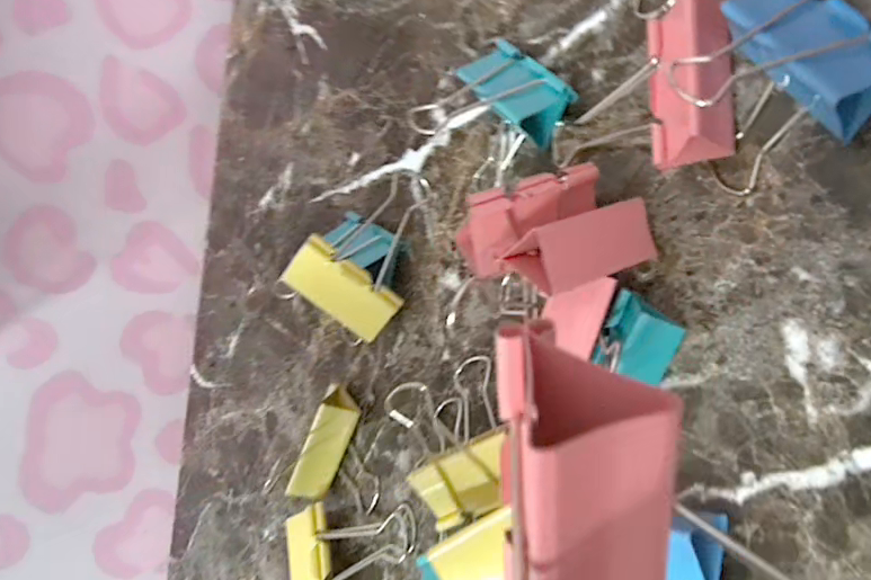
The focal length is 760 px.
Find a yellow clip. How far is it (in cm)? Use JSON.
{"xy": [320, 276], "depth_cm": 34.4}
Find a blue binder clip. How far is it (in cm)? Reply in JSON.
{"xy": [808, 42], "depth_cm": 21.5}
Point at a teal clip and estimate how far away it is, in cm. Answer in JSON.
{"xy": [643, 341], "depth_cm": 24.1}
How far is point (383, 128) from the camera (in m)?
0.401
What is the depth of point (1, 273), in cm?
51.2
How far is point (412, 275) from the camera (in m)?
0.362
